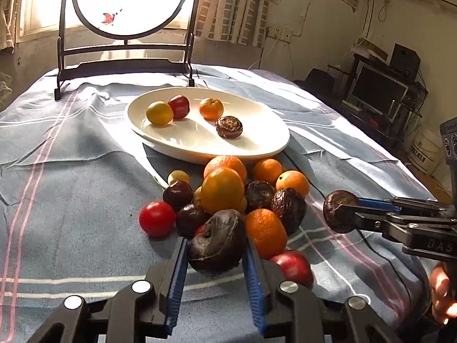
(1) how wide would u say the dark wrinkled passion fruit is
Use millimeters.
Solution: 35
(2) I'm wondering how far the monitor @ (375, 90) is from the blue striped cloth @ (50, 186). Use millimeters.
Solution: 1835
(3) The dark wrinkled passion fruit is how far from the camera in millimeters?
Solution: 104
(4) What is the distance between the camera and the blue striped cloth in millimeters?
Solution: 209
